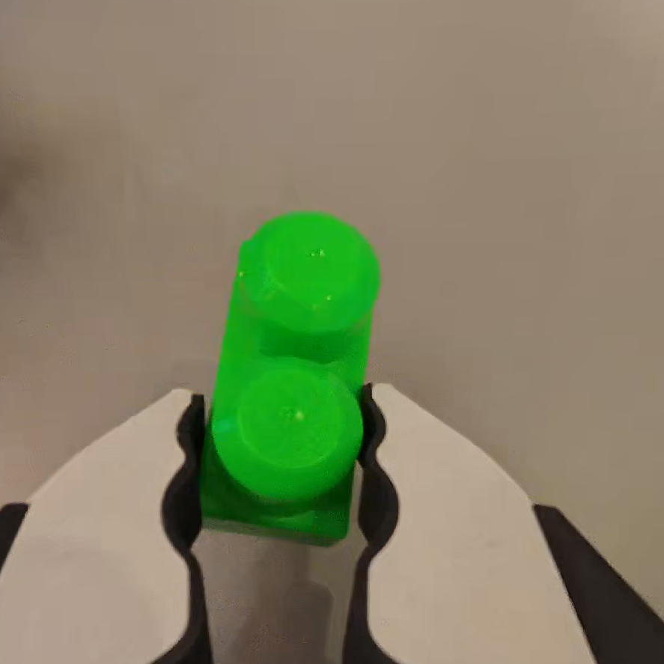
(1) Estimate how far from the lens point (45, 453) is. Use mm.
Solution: 182 mm from the camera.
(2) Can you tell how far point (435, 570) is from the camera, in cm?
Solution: Estimated at 7.8 cm.
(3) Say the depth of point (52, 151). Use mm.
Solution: Somewhere near 226 mm.
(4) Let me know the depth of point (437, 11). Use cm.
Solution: The depth is 26.1 cm.
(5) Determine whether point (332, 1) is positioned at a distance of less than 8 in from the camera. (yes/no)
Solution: no
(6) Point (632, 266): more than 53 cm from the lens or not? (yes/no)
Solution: no
